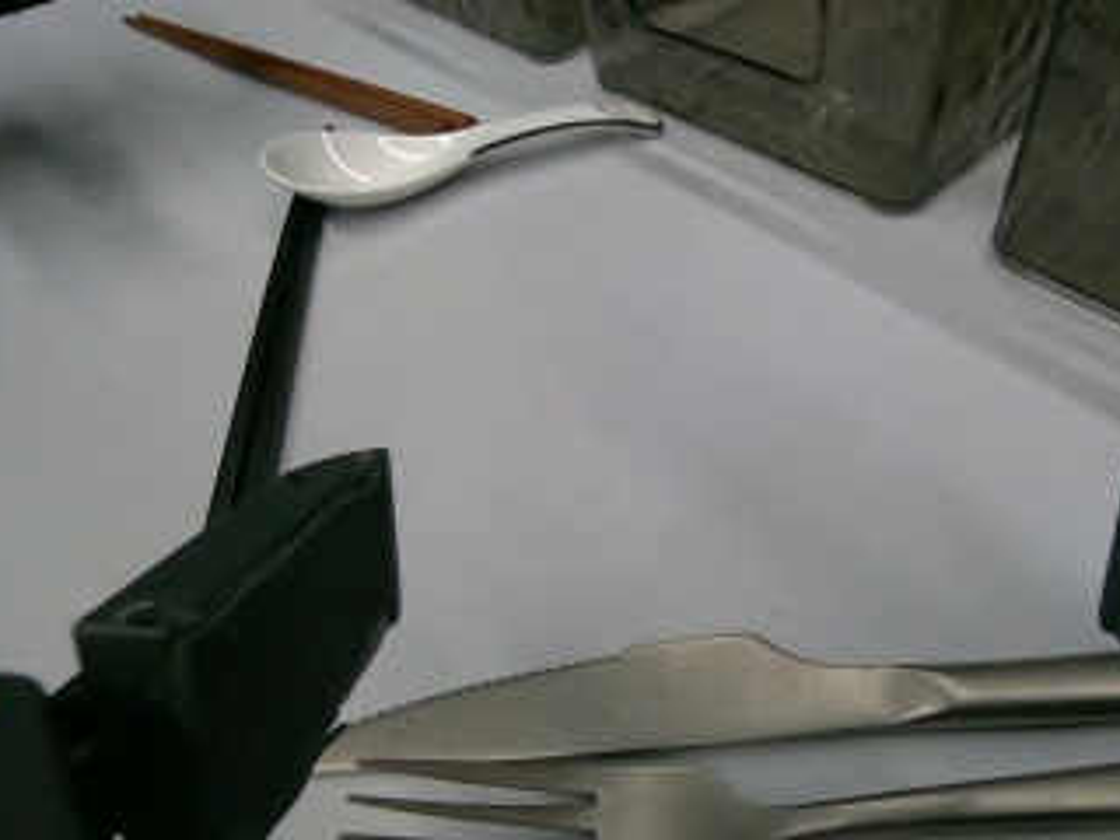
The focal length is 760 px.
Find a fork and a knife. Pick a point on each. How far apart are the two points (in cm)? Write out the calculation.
Fork: at (649, 803), depth ≈ 13.0 cm
Knife: at (694, 691), depth ≈ 14.2 cm
Difference across the image ≈ 1.7 cm
Depth difference = 14.2 - 13.0 = 1.2 cm
Straight-line distance = √(difference across the image² + depth difference²) = √(1.7² + 1.2²) = 2.1 cm
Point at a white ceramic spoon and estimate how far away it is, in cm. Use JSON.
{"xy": [348, 166], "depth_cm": 25.9}
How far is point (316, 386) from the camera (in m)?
0.208
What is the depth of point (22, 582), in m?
0.176
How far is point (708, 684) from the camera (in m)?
0.143
